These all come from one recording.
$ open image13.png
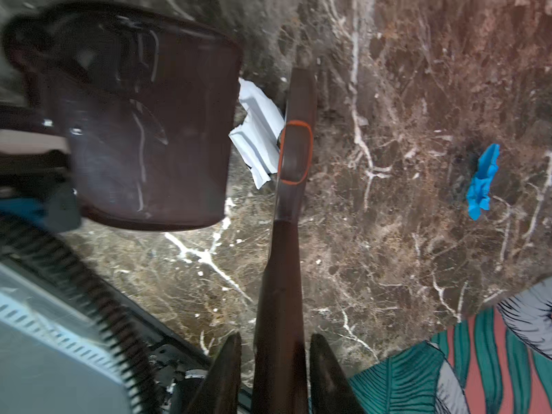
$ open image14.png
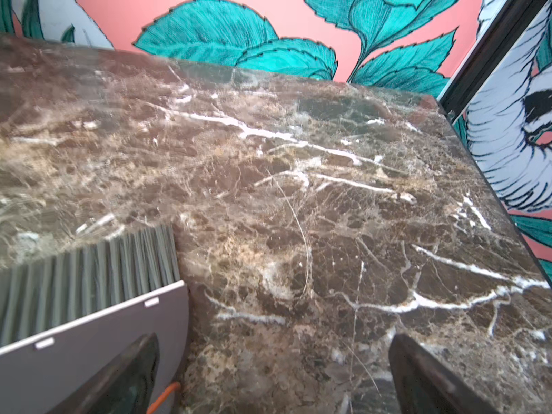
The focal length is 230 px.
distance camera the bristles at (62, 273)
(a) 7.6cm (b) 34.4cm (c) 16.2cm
c
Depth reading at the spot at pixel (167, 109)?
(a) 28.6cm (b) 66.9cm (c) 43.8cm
a
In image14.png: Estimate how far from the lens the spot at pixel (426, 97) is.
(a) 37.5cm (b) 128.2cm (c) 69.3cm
a
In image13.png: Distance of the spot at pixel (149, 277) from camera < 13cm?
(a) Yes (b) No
b
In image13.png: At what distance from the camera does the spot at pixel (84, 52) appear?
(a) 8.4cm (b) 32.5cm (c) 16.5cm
c
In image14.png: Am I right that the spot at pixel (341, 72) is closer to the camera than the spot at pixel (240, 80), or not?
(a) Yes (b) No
b
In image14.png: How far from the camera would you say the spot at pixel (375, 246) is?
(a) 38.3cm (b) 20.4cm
b
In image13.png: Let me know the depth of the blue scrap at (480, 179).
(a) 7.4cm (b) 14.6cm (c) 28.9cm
c
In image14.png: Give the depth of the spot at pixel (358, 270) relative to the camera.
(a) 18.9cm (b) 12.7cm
a
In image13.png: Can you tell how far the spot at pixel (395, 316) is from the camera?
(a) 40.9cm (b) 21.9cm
a
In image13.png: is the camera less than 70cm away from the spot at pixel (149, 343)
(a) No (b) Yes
b
